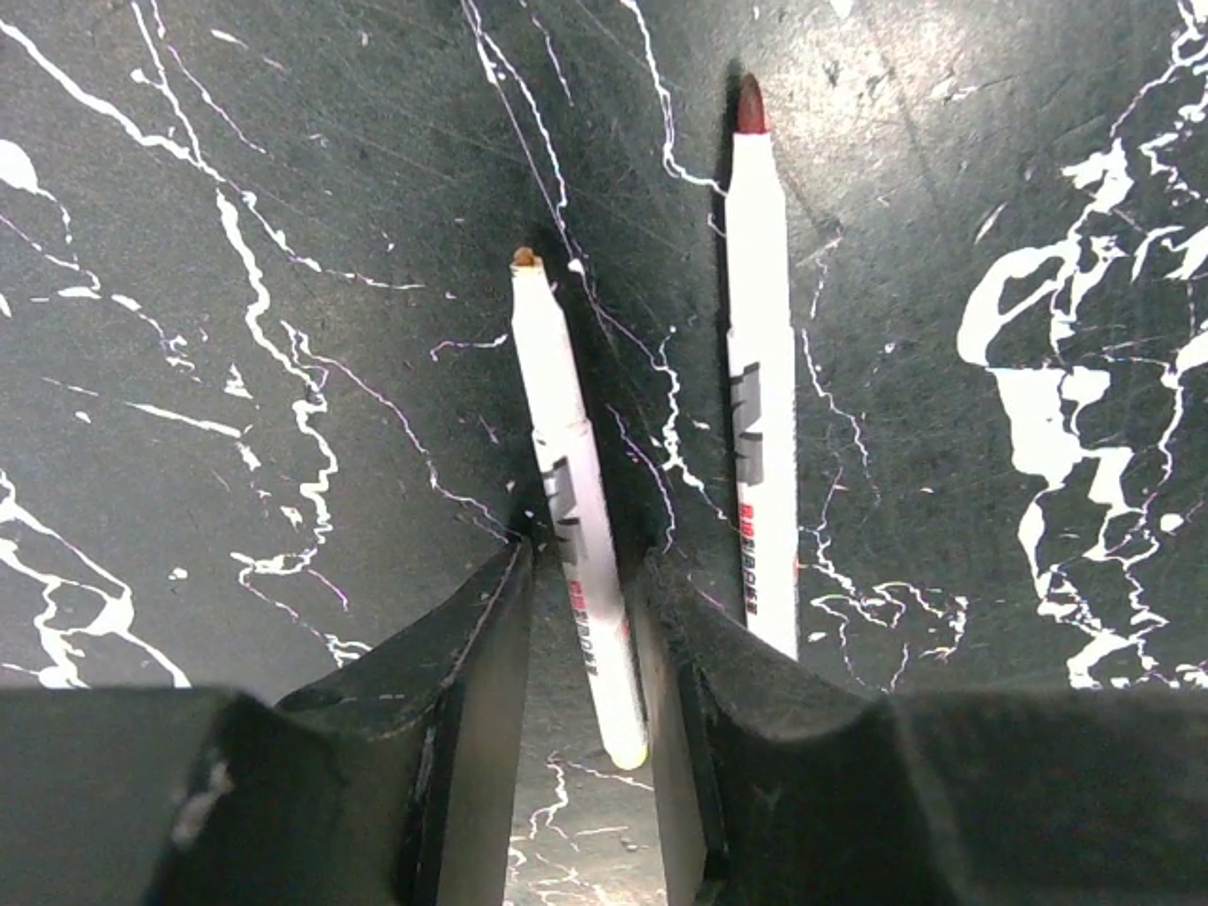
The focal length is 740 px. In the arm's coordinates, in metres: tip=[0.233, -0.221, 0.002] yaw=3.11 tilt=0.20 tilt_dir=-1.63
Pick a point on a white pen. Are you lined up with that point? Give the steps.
White pen: at (563, 442)
Spot straight below the gripper: (581, 551)
Error right in the image ≈ -0.003 m
Error up in the image ≈ 0.033 m
Image right, in the arm's axes = (cos(yaw), sin(yaw)) = (cos(3.11), sin(3.11)) = (-1.000, 0.032)
Image up, in the arm's axes = (-sin(yaw), cos(yaw)) = (-0.032, -1.000)
Move = error right · image right + error up · image up = -0.003 · (-1.000, 0.032) + 0.033 · (-0.032, -1.000) = (0.002, -0.033) m
Target = tip + move = (0.233, -0.221) + (0.002, -0.033) = (0.235, -0.254) m
Length of the move = √(0.002² + (-0.033)²) = 0.033 m
Lined up (within 0.02 m)? 0.033 ≥ 0.02, so no
